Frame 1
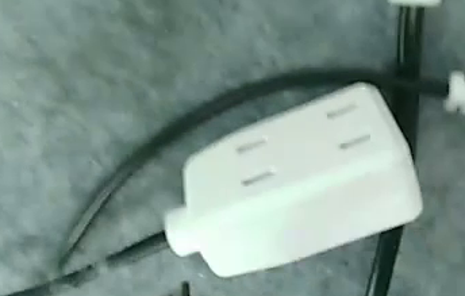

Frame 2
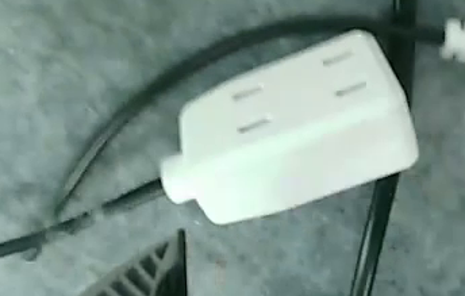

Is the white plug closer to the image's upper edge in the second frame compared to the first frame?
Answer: Yes.
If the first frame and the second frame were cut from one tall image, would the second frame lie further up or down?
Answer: Down.
